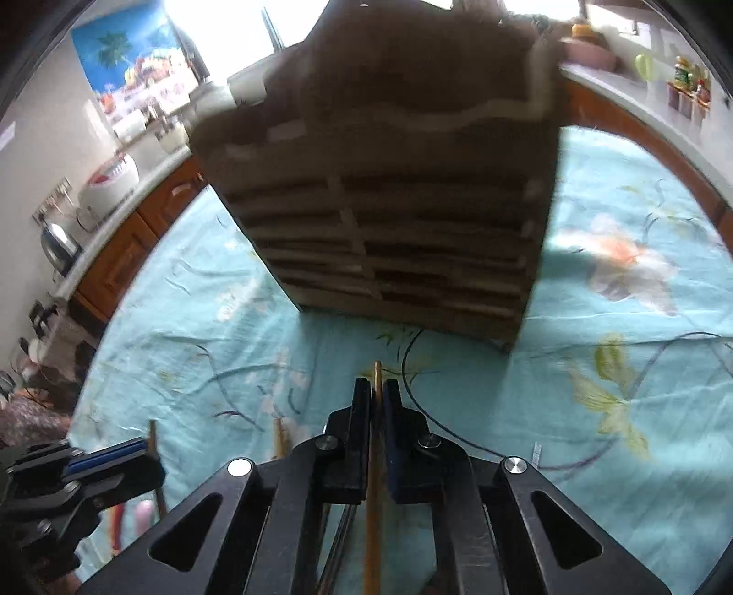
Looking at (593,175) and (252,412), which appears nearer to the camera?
(252,412)

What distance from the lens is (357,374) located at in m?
0.138

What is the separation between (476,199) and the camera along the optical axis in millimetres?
71

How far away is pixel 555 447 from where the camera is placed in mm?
93

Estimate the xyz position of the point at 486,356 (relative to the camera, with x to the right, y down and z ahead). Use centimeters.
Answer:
(5.5, 2.1, 12.6)

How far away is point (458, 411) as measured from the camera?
0.381 ft

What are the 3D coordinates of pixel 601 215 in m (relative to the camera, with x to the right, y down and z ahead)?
(0.178, -0.076, 0.154)

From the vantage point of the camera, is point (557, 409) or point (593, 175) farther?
point (593, 175)

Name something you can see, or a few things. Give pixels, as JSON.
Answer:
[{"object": "rice cooker", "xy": [109, 182]}, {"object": "kettle", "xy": [57, 247]}]

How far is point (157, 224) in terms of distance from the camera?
0.734 m

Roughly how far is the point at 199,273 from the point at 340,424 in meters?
0.228

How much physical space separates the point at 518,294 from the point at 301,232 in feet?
0.295

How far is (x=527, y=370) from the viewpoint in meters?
0.117

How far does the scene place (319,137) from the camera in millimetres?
71

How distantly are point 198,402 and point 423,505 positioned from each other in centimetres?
14.7

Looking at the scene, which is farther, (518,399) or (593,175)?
(593,175)

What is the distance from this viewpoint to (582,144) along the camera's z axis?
215 millimetres

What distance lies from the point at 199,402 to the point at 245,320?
6.5 cm
